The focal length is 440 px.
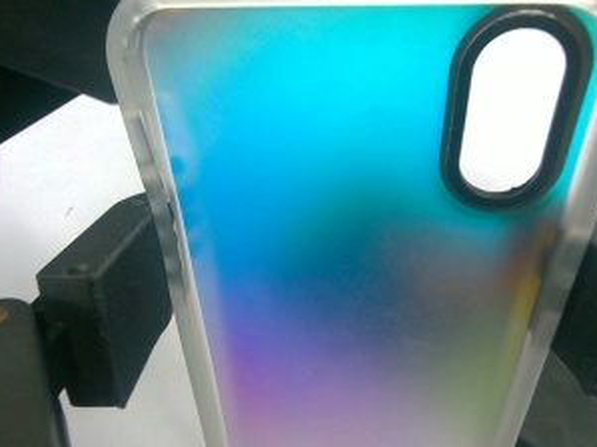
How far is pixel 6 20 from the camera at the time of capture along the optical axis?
99mm

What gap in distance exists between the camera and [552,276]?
0.076 metres

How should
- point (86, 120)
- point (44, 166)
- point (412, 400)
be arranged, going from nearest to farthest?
point (412, 400)
point (44, 166)
point (86, 120)

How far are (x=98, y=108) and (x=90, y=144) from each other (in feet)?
0.184

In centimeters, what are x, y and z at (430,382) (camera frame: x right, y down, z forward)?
(2.8, 3.4, 9.2)

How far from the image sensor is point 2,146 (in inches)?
15.88

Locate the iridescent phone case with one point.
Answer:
[366,244]

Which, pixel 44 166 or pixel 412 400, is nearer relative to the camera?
pixel 412 400

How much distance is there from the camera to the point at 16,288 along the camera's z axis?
28.4 centimetres

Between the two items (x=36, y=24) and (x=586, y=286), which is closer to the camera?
(x=586, y=286)

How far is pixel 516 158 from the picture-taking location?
0.846ft

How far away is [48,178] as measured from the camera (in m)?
0.355

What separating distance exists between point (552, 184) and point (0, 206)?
39.2 centimetres

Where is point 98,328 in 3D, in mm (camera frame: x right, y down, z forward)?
(-31, 16, 67)

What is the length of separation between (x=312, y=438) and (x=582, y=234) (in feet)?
0.244

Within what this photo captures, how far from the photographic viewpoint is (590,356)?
0.076 meters

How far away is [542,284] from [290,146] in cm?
5.1

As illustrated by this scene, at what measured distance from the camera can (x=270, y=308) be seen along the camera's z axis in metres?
0.085
